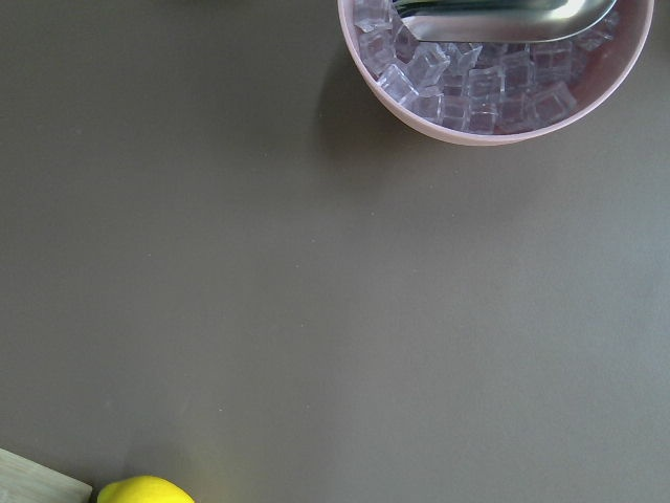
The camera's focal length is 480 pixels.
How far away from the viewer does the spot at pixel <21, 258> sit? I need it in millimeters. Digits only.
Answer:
411
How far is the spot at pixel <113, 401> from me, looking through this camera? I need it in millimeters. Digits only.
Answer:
398
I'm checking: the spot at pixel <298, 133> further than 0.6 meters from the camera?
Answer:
No.
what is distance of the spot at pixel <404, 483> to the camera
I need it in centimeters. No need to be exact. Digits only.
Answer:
38
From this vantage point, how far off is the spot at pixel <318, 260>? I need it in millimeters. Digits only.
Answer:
397
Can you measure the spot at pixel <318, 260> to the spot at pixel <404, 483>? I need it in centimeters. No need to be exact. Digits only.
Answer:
19
